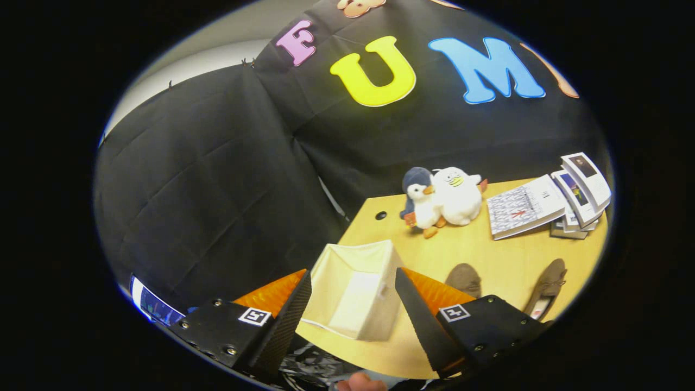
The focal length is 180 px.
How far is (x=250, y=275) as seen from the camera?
75.0 centimetres

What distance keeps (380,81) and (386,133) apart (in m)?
0.246

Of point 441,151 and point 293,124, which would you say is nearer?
point 441,151

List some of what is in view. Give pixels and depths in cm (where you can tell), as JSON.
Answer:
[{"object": "white duck", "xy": [459, 195], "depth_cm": 44.9}, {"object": "pale wall", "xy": [228, 43]}, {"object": "dark-hooded penguin", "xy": [421, 203], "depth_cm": 50.6}]

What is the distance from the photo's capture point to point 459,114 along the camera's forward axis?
1.473 feet

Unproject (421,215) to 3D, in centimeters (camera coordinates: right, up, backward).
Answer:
(20.7, -4.6, -51.5)

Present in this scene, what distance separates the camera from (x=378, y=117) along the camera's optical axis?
62.0 cm

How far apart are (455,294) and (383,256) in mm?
335

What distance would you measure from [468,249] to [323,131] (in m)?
0.828

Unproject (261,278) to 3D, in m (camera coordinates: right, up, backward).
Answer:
(-0.492, -0.469, -0.792)

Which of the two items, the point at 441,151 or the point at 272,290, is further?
the point at 441,151

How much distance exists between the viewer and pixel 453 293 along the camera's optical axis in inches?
3.45

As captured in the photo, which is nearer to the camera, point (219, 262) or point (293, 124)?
point (219, 262)

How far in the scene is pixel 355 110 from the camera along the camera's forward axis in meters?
0.643

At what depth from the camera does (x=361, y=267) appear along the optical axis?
0.495 meters

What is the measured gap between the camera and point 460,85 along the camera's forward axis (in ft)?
1.204

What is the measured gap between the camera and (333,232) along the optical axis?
1.146 m

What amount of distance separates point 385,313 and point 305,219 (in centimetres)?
81.9
